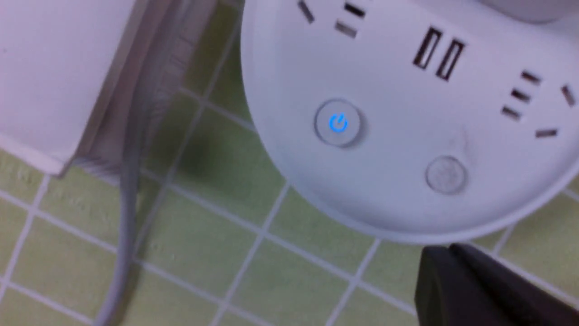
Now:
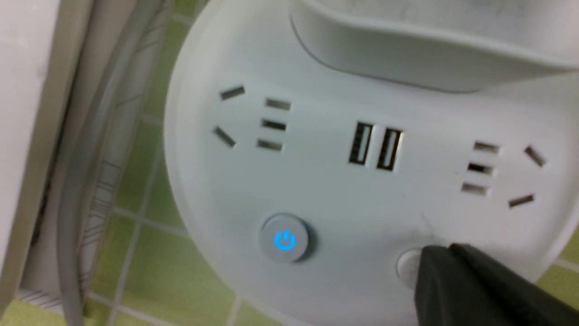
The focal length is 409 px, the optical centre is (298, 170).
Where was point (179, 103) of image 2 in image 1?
out of view
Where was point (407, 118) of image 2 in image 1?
[473, 34]
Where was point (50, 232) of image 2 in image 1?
[119, 102]
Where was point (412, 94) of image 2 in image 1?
[484, 17]
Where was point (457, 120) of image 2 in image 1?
[516, 46]
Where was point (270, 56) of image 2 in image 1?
out of view
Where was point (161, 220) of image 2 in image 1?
[221, 109]
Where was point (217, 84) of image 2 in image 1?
out of view
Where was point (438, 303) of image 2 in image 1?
on the gripper
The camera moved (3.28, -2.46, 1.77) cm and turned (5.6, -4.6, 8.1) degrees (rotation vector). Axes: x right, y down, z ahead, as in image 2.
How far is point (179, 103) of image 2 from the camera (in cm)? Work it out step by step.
In image 1: out of view, so can't triangulate
Depth by eye ≈ 12.6 cm
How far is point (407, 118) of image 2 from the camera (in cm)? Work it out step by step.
In image 1: (473, 34)
Lens distortion: small
Corrected for the turn = (473, 34) rotated by (-5.6, 4.6, -8.1) degrees = (489, 48)
Shift in x = 489 − 407 = 82 px
Pixels from centre = 489 − 298 = 191 px
Depth = (focal length × move right − pixels from centre × move ahead) / shift = (409 × 3.28 − 191 × 1.77) / 82 = (1341.52 − 338.07) / 82 = 1003.45 / 82 = 12.2 cm
